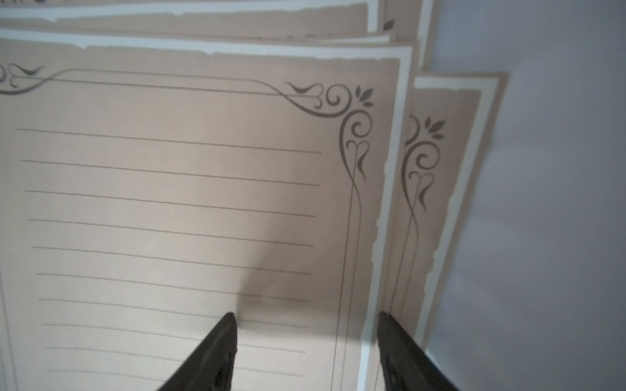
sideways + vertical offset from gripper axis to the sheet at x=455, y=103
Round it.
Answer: It's 0.05 meters to the right and 0.08 meters up.
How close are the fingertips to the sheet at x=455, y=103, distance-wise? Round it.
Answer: 0.10 meters from the fingertips.
